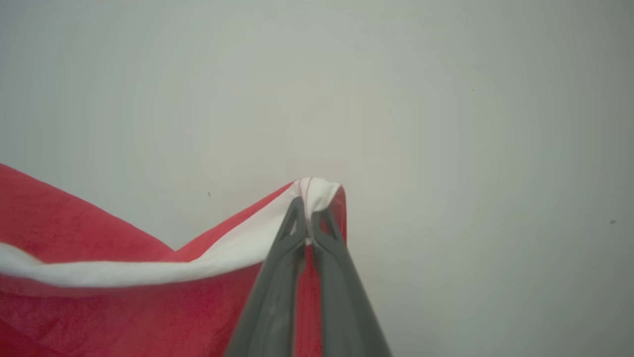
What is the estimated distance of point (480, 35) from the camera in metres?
0.327
